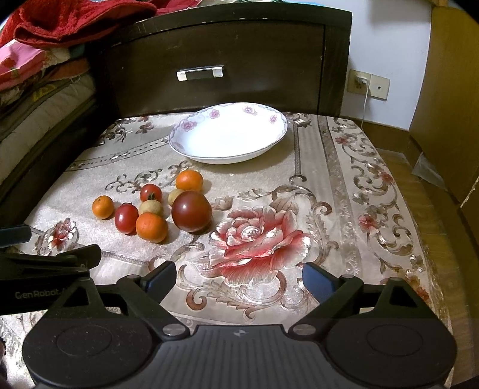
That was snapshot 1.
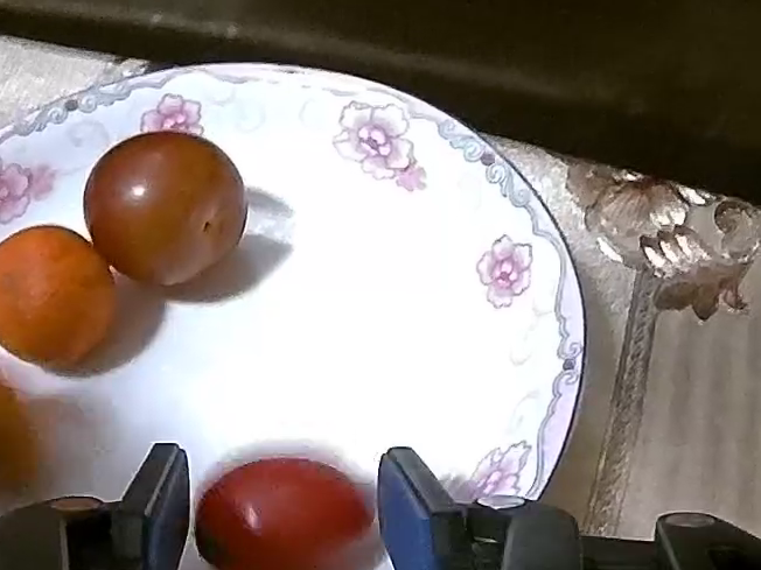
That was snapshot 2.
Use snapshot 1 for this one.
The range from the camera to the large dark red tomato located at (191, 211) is 20.9 cm.
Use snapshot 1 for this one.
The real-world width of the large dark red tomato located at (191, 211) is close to 4.2 cm.
